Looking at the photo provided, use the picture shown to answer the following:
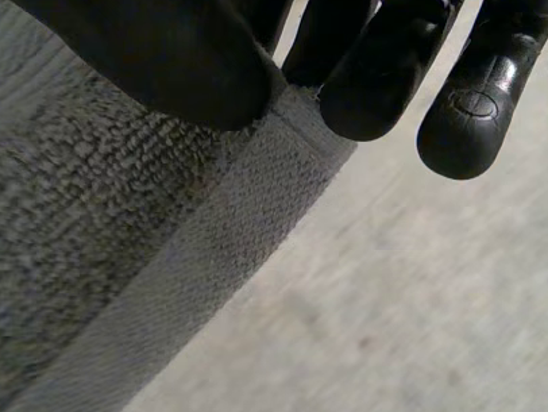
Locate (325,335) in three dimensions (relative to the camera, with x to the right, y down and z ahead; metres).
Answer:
(0.051, 0.126, 0.523)

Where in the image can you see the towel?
[27,293]

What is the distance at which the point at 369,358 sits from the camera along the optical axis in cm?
52.6

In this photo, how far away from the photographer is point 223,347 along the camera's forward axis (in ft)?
1.69

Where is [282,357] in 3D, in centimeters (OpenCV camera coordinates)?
(0.9, 14.4, 51.6)

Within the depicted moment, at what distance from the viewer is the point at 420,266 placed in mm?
541

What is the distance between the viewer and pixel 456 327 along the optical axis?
537 millimetres

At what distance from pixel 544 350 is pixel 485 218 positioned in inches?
5.73

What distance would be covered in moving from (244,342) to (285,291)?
0.06 meters

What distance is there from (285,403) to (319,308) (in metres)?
0.09

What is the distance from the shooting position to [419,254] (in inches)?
21.36

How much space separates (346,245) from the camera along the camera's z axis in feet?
1.75

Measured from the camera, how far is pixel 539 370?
0.53 meters

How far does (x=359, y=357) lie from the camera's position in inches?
20.67

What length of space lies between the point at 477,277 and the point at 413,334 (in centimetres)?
8.9
